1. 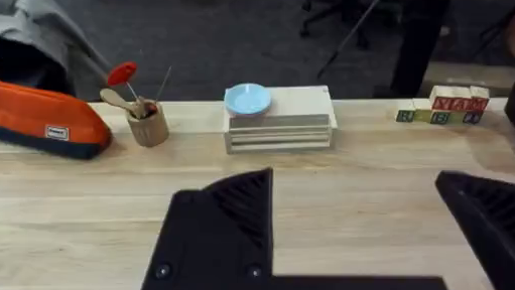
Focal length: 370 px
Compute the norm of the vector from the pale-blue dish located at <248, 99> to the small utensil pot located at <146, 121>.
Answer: approximately 0.17 metres
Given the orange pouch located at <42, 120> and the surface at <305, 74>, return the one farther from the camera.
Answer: the surface at <305, 74>
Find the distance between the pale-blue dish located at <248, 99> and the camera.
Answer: approximately 0.63 metres
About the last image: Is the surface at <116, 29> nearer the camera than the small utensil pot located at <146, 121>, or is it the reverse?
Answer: the small utensil pot located at <146, 121>
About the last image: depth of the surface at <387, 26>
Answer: approximately 2.66 metres
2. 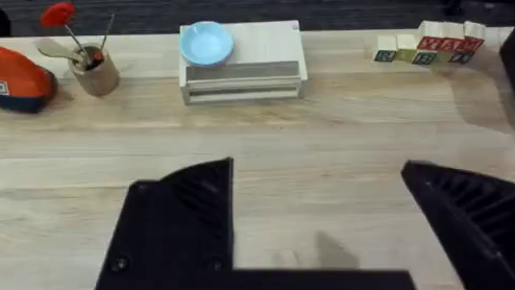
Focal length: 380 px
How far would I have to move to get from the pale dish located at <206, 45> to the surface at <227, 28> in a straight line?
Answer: approximately 0.05 metres
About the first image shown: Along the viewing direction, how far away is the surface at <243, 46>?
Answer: approximately 2.54 metres
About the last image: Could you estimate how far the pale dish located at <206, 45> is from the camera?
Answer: approximately 0.55 metres
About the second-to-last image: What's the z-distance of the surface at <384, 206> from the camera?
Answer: approximately 0.54 metres
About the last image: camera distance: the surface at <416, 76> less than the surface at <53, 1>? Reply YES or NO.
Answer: YES
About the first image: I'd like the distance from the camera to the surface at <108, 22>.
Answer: approximately 2.85 metres
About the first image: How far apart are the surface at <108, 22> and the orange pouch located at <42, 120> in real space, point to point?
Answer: approximately 2.53 metres
